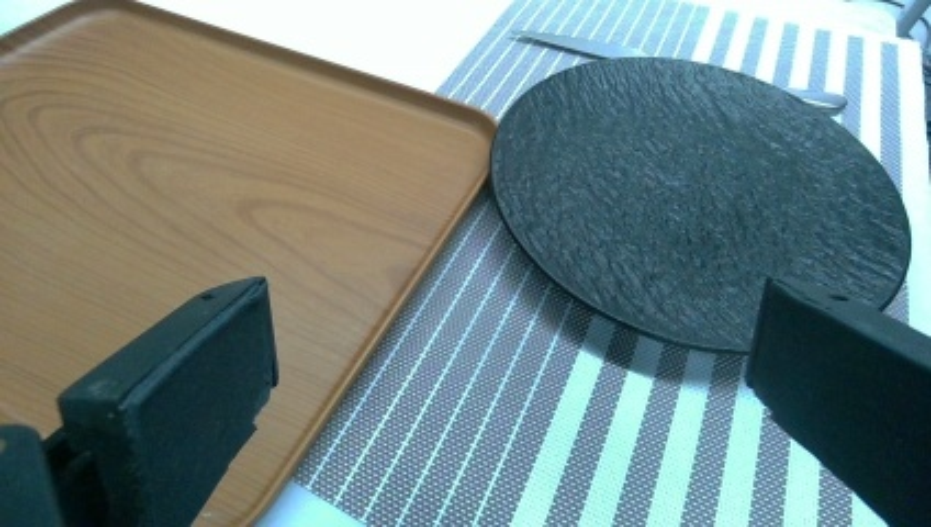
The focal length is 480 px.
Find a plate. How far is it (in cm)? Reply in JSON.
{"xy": [701, 187], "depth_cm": 26.2}
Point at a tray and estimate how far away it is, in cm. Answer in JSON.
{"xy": [198, 174], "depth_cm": 27.9}
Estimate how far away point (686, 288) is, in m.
0.224
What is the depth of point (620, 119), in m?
0.291
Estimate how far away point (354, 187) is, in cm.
27.2
